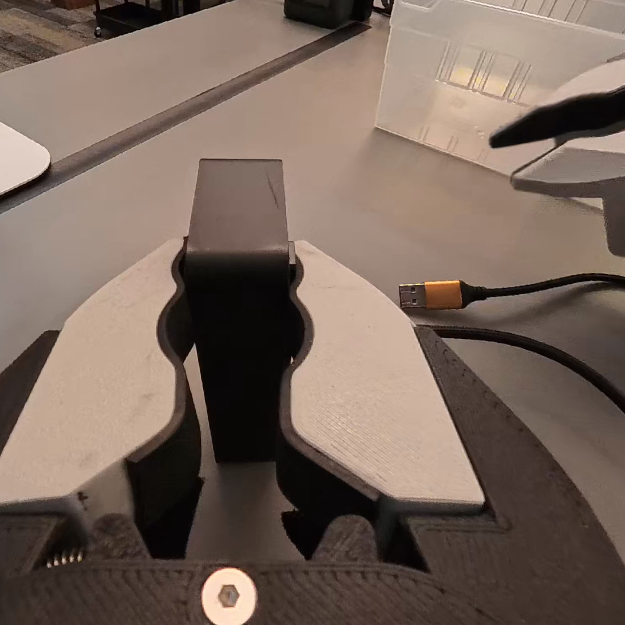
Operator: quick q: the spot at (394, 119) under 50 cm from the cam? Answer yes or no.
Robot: Yes
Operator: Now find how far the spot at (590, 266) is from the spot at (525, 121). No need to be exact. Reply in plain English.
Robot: Just about 13 cm.
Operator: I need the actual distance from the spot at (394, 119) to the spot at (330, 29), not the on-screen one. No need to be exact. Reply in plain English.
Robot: Somewhere around 25 cm.
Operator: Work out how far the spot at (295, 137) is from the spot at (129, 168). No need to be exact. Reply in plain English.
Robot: roughly 13 cm
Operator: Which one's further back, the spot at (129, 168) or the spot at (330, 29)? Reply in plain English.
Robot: The spot at (330, 29) is farther.
